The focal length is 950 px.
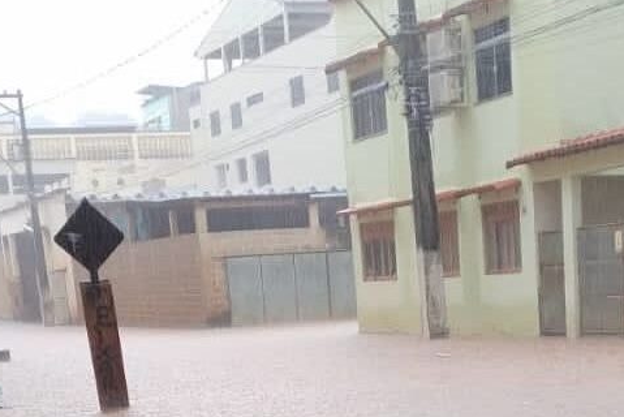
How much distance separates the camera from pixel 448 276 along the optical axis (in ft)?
60.1

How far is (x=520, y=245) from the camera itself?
53.7ft

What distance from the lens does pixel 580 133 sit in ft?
52.0

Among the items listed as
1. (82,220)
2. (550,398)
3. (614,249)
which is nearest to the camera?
(550,398)

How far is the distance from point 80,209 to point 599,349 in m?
7.46

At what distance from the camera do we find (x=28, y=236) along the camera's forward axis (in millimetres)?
36197

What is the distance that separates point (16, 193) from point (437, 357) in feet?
113

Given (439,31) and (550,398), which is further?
(439,31)

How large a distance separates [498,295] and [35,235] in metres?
21.0

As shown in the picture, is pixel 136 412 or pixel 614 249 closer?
pixel 136 412

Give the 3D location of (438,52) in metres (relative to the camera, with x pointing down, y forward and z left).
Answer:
(-2.92, 17.59, -2.37)

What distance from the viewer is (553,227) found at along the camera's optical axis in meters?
15.9

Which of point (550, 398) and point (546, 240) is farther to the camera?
point (546, 240)

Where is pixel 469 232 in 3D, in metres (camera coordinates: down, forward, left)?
(0.46, 17.79, -3.00)

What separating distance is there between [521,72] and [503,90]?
2.22 feet

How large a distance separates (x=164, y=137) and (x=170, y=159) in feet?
3.46

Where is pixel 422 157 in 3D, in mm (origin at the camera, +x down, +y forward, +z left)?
(-957, 17472, -2062)

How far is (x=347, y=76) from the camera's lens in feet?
68.4

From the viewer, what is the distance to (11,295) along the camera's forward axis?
37979 millimetres

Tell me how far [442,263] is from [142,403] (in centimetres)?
823

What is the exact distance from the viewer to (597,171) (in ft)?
47.8

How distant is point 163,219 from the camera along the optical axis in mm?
27786

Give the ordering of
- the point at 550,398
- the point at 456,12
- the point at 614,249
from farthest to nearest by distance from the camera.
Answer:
1. the point at 456,12
2. the point at 614,249
3. the point at 550,398
